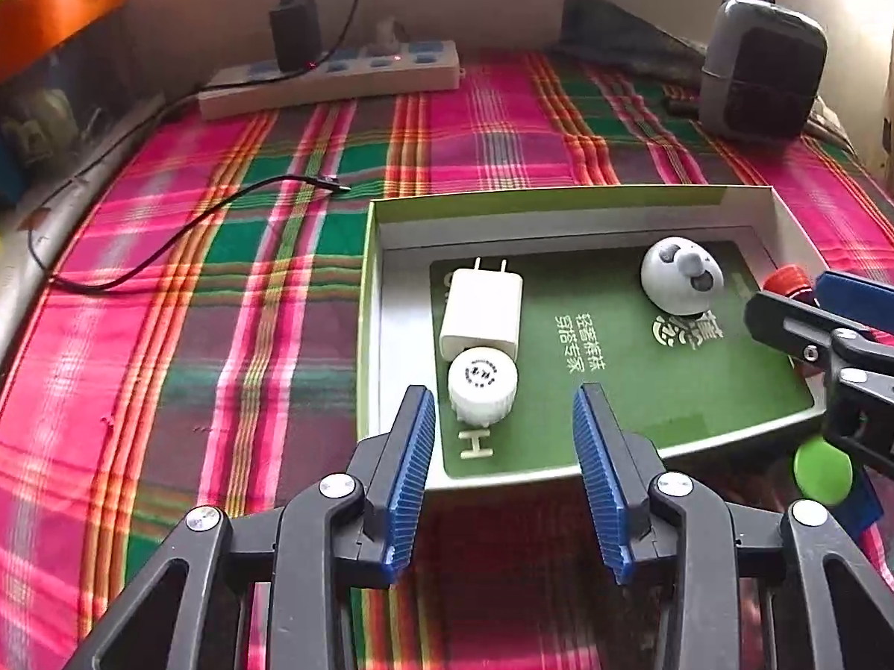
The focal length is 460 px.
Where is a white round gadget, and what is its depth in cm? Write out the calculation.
Position in the image: (482, 380)
Edge pixels: (483, 347), (483, 427)
Apparent size = 427 − 347 = 80 px
True size ≈ 3.2 cm
Depth = focal length × true size / apparent size = 460 × 3.2 / 80 = 18.4 cm
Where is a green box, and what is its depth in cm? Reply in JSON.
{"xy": [697, 386], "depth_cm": 19.8}
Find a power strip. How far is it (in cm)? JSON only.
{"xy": [424, 66], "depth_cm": 37.5}
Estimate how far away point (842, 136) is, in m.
0.406
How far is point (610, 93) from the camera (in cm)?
40.9
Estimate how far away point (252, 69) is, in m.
0.376
